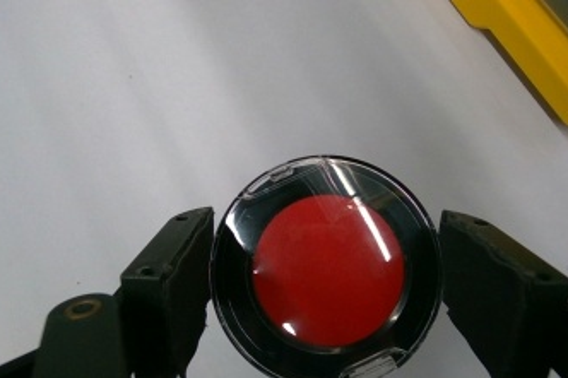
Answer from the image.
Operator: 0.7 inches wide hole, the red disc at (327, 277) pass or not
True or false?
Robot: False.
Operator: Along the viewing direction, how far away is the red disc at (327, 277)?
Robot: 3.2 inches.
